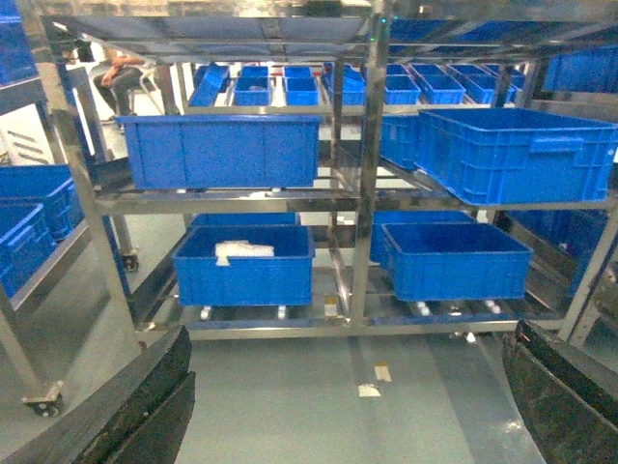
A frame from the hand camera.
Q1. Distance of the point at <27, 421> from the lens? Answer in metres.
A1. 1.166

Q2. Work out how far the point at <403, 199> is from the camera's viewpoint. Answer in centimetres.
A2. 95.3

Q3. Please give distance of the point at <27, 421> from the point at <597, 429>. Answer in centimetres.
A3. 151.7

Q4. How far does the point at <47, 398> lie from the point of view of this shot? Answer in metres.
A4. 1.124

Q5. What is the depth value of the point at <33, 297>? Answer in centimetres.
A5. 108.6

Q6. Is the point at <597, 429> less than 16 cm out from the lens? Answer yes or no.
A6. yes

